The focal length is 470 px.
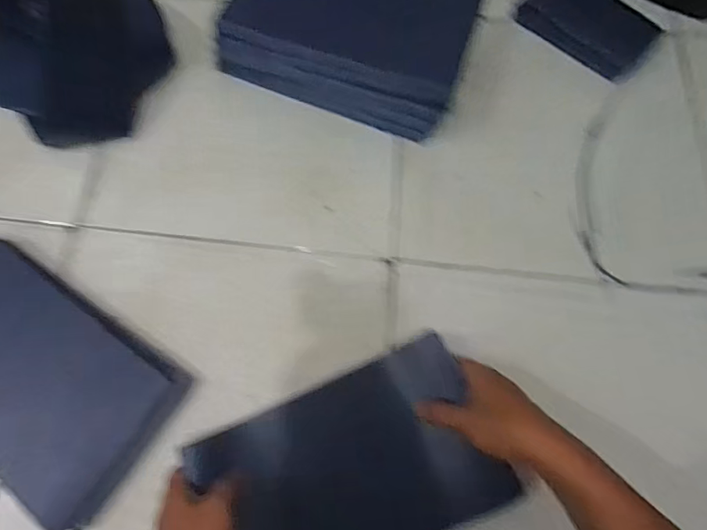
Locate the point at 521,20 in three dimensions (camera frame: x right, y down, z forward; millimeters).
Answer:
(241, -363, 718)

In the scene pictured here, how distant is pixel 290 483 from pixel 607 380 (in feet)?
1.209

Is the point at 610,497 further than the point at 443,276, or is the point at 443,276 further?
the point at 443,276

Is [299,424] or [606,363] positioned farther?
[606,363]

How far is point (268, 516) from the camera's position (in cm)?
47.8

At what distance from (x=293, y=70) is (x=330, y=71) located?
0.163ft

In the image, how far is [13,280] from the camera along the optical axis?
1.556 feet

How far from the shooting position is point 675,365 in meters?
0.579

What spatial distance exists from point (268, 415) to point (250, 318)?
0.109 m

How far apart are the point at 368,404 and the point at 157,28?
543mm

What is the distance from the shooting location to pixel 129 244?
0.543 metres

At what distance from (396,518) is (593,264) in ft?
1.240

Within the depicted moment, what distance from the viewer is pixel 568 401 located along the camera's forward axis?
22.43 inches

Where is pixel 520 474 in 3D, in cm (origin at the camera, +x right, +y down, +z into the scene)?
(15.6, 20.3, 49.8)

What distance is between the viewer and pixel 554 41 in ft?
2.345

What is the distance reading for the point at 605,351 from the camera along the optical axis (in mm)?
589

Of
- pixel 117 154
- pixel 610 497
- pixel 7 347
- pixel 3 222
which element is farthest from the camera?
pixel 117 154

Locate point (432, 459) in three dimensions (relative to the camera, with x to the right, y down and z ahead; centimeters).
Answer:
(7.2, 19.2, 48.9)

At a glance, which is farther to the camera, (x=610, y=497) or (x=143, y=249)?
(x=143, y=249)

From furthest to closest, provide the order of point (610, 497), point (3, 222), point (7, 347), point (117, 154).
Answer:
point (117, 154), point (3, 222), point (7, 347), point (610, 497)

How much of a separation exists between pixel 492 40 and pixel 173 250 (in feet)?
1.797

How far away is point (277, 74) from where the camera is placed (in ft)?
1.973

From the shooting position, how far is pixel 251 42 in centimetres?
57.8
